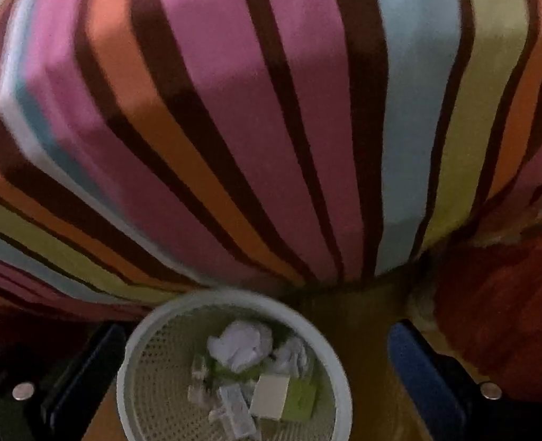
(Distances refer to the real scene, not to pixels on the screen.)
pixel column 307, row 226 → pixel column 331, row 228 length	1.8 centimeters
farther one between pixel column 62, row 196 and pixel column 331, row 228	pixel column 331, row 228
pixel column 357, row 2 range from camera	8.5 centimeters
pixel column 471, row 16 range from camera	8.4 centimeters
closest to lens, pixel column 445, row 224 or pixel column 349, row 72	pixel column 349, row 72
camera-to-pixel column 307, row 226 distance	19.8 centimeters
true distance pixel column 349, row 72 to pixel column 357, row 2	2.6 centimeters
